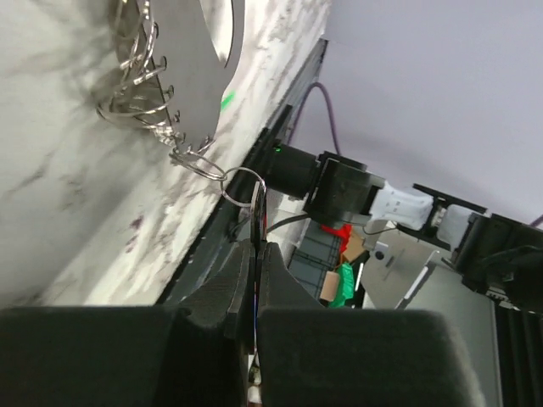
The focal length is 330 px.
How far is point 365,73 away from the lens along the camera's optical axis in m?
0.612

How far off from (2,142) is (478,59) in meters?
0.648

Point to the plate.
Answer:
(191, 51)

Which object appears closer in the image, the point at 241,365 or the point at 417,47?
the point at 241,365

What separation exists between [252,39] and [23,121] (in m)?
0.177

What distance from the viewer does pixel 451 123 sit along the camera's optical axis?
2.043ft

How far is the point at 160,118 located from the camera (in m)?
0.137

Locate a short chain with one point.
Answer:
(192, 156)

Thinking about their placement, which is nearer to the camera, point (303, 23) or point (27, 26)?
point (27, 26)

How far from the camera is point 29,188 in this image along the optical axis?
0.296ft

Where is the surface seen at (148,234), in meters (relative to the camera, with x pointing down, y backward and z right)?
(0.014, -0.178, -0.068)

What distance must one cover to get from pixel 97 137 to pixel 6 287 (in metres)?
0.052

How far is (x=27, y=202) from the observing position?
0.300ft

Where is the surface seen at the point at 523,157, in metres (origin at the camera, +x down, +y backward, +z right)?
(-0.095, -0.622, 0.472)

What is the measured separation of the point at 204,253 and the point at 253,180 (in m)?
0.107

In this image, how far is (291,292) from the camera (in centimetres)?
8.8

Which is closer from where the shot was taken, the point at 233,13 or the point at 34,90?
the point at 34,90

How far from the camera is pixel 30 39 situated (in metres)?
0.075

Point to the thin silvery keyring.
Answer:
(243, 181)

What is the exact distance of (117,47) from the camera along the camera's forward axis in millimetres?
103
